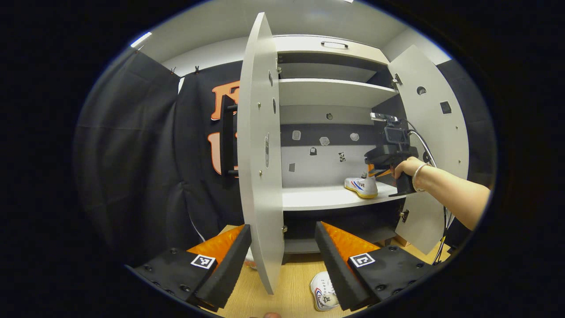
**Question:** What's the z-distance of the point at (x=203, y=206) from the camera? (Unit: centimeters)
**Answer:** That's 84.3 cm.

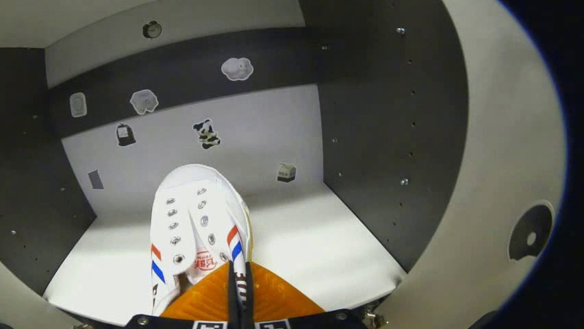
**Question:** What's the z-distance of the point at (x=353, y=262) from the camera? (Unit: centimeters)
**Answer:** That's 24.2 cm.

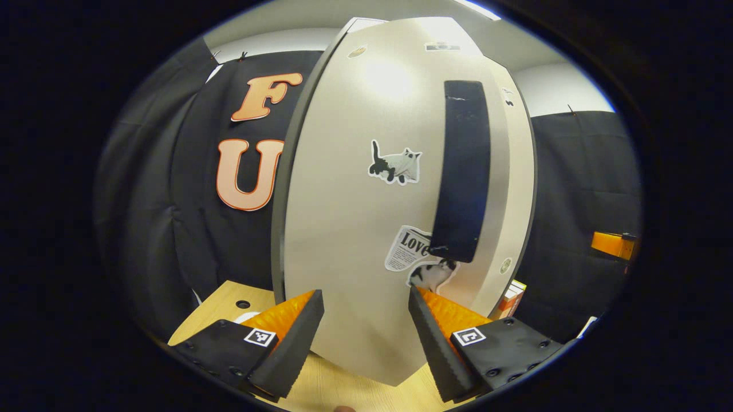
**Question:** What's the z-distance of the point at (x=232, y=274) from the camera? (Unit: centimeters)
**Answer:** That's 60.5 cm.

